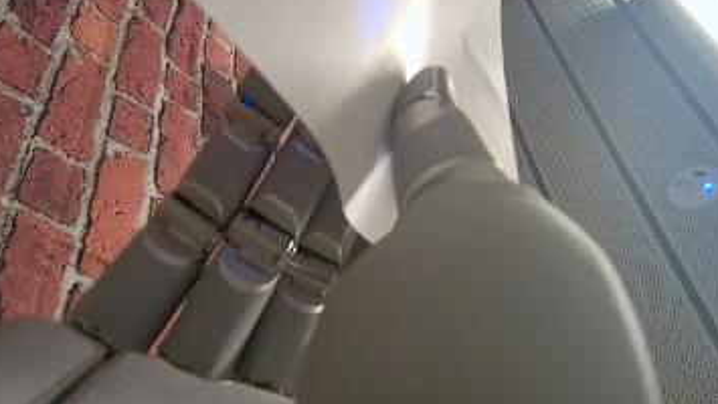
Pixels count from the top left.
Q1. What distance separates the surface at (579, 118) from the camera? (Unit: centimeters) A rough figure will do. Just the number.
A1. 149

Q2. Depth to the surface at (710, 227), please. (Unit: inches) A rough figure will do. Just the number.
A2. 45

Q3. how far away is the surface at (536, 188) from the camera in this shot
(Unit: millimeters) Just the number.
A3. 1466

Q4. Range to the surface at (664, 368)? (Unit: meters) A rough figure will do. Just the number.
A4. 1.05

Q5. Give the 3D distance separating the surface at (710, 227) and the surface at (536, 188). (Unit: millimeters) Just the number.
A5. 438

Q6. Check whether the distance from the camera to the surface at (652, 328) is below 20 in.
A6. No.

